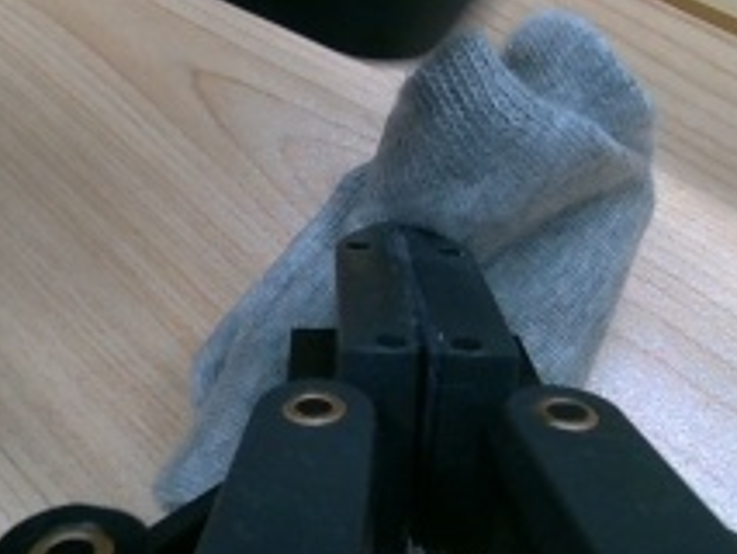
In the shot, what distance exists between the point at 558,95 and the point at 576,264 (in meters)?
0.02

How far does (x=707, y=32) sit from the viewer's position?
0.542 feet

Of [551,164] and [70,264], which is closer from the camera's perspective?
[551,164]

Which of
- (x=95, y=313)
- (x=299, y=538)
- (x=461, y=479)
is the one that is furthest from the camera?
(x=95, y=313)

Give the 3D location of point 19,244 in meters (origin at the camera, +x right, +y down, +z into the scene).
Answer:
(-0.069, -0.007, 0.146)

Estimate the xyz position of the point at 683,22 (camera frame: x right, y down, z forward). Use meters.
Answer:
(0.069, -0.056, 0.167)

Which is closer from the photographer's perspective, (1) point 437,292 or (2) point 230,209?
(1) point 437,292

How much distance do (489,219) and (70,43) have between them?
13.0 centimetres

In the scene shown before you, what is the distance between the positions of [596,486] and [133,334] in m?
0.10

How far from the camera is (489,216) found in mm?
93

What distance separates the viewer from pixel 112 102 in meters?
0.17

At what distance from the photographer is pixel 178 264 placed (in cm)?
14.1

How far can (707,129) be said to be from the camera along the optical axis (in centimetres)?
15.1

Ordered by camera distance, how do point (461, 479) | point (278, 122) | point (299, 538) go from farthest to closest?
point (278, 122)
point (461, 479)
point (299, 538)

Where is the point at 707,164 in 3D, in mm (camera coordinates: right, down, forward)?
(65, -22, 147)

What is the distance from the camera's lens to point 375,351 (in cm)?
7.4

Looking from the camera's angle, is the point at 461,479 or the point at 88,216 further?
the point at 88,216

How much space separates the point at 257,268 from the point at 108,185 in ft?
0.13

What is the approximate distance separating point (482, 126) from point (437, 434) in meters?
0.04

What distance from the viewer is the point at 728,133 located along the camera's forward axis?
151 millimetres

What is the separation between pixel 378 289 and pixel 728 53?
0.12 meters

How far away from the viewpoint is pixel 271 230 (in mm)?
145

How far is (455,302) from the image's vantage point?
8.0 cm
